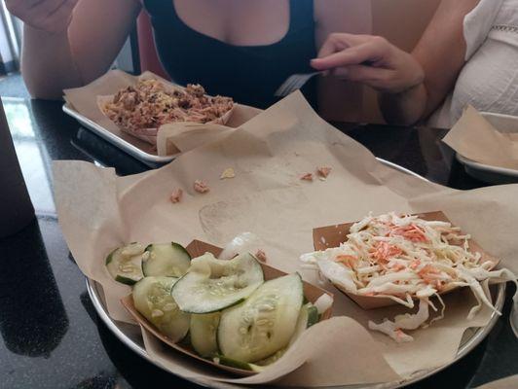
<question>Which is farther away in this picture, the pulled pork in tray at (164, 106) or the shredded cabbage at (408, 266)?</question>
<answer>pulled pork in tray</answer>
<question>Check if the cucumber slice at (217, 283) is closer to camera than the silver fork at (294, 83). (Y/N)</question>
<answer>Y.</answer>
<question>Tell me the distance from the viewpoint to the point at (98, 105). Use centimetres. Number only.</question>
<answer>86.0</answer>
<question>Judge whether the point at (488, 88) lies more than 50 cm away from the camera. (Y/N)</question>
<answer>Y.</answer>
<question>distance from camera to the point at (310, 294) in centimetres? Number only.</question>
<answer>55.1</answer>
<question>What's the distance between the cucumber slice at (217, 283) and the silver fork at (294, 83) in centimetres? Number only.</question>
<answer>48.4</answer>
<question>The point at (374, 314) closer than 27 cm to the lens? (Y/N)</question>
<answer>N.</answer>
